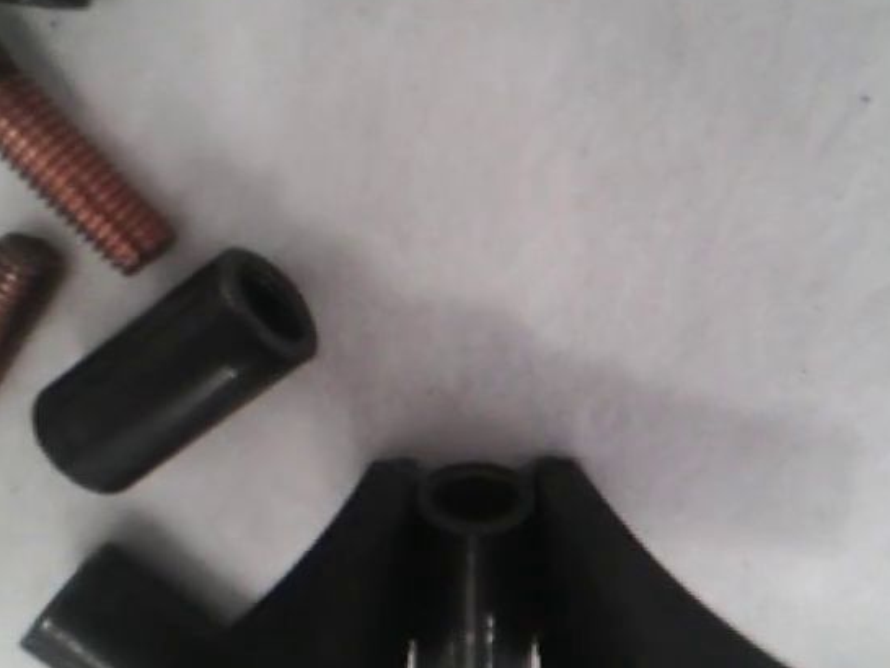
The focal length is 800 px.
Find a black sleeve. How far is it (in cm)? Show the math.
Position in the image: (476, 637)
Endpoints: (418, 598), (533, 598)
Apparent size = 533 − 418 = 115 px
True size ≈ 1.5 cm
Distance from the camera = focal length × true size ÷ apparent size = 800 × 1.5 ÷ 115 = 10.4 cm
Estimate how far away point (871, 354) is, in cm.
10.6
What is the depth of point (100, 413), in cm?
10.1
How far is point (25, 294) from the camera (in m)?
0.11
